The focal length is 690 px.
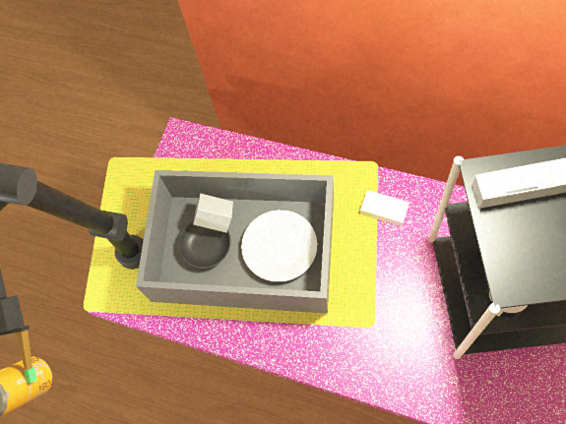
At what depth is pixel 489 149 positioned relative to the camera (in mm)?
1741

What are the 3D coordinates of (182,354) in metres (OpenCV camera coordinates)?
(-0.330, 0.469, 2.245)

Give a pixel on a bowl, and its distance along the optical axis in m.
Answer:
[203,246], 1.510 m

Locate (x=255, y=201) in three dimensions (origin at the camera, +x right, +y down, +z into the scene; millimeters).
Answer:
(-62, -24, 1545)

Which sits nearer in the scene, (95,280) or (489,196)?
(489,196)

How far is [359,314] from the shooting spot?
1.433 m

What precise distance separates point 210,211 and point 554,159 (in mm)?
673

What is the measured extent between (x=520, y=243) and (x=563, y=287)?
0.287 feet

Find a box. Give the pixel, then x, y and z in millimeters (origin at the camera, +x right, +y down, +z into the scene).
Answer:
(544,179), at (394, -49, 1074)

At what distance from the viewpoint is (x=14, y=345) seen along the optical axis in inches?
90.61

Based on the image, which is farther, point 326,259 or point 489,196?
point 326,259

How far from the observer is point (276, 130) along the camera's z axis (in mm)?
1999

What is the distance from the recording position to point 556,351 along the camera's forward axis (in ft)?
4.515

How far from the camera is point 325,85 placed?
1.695m

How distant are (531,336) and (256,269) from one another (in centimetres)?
55.8

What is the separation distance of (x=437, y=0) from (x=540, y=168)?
41.3cm

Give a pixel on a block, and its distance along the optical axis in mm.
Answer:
[213,212], 1452 mm

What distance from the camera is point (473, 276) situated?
4.101ft

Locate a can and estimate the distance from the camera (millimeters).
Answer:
(10, 389), 1036 millimeters

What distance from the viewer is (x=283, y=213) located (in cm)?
150.7
